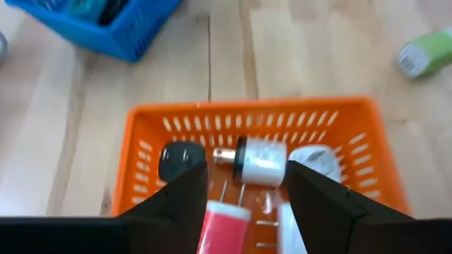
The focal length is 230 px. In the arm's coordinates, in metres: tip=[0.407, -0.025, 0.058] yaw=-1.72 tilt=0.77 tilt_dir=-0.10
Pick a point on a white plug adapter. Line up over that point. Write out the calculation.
White plug adapter: pixel (260, 159)
Spot straight below the gripper: (246, 190)
Offset right in the image ≈ 0.010 m
Offset up in the image ≈ 0.016 m
Image right, in the arm's axes = (cos(yaw), sin(yaw)) = (cos(-1.72), sin(-1.72)) = (-0.149, -0.989)
Image up, in the arm's axes = (-sin(yaw), cos(yaw)) = (0.989, -0.149)
Move = offset right × image right + offset up × image up = 0.010 × (-0.149, -0.989) + 0.016 × (0.989, -0.149) = (0.014, -0.012) m
New position = tip + move = (0.407, -0.025) + (0.014, -0.012) = (0.421, -0.037) m
Length of the move = √(0.014² + (-0.012)²) = 0.018 m
Already lined up (within 0.02 m)? 0.018 < 0.02, so yes
